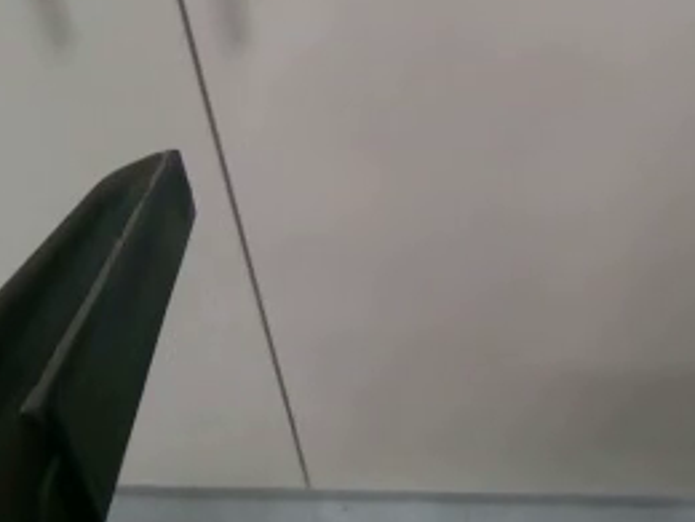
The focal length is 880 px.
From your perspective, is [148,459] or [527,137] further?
[148,459]

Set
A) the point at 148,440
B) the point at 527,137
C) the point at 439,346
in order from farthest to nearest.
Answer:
the point at 148,440, the point at 439,346, the point at 527,137

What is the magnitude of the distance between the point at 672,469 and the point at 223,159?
1.327 feet

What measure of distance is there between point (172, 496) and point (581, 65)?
2.052ft

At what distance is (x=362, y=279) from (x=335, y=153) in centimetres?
9.4

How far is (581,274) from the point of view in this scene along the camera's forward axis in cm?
47.5

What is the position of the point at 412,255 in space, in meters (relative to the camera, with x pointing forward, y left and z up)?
(0.478, -0.037, 0.003)

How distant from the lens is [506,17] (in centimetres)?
36.1

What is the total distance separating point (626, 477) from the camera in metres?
0.636

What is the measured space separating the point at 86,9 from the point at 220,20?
5.8 cm

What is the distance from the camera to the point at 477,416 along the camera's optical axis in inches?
23.29

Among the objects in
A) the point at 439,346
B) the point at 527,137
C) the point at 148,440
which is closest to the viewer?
the point at 527,137

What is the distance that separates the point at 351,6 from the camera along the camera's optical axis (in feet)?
1.203

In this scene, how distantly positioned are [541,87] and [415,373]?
23.5 cm

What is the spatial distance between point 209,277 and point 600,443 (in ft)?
0.976

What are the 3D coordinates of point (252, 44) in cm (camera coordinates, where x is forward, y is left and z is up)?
(38.7, 4.1, 9.6)

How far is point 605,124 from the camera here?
396 millimetres

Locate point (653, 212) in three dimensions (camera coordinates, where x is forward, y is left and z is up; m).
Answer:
(0.435, -0.159, 0.025)

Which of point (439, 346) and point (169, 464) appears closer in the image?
point (439, 346)

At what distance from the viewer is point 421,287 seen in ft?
1.631

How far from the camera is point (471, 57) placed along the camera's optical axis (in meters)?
0.379

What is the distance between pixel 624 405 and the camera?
0.567 meters

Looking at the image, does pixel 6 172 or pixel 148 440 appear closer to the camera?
pixel 6 172
